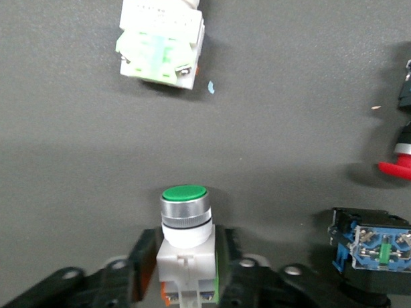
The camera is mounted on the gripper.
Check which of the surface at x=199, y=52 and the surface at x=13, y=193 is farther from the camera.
the surface at x=13, y=193

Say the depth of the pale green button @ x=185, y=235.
13.5 centimeters

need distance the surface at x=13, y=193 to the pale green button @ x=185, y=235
11.9 centimeters

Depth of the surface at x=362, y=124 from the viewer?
15.1 centimeters

